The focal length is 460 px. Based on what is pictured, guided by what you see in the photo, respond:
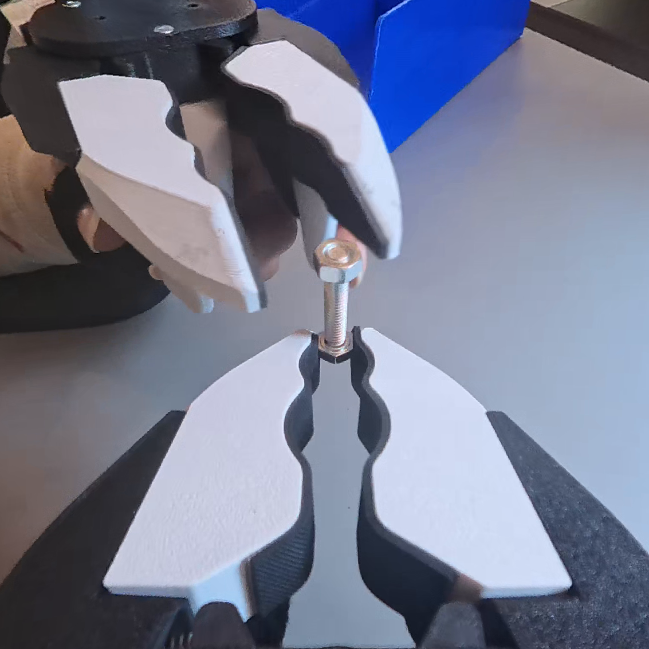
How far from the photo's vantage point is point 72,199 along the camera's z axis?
8.92 inches

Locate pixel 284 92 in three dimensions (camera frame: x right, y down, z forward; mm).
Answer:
(-11, -63, 135)

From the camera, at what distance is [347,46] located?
56.2cm

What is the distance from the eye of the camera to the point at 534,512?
0.230 ft

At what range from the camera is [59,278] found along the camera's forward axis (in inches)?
12.70

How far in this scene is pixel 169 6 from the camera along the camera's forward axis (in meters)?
0.168

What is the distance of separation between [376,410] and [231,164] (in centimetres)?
11.8

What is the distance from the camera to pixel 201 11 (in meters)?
0.164

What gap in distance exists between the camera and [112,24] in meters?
0.156

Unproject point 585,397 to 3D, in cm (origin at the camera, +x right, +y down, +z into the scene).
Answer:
(12.7, 3.7, 21.8)

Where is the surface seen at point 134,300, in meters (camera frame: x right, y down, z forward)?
(-0.123, -0.013, 0.308)

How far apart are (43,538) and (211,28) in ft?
0.499

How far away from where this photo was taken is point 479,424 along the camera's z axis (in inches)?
3.52

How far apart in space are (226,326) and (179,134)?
170 mm

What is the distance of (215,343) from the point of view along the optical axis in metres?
0.284
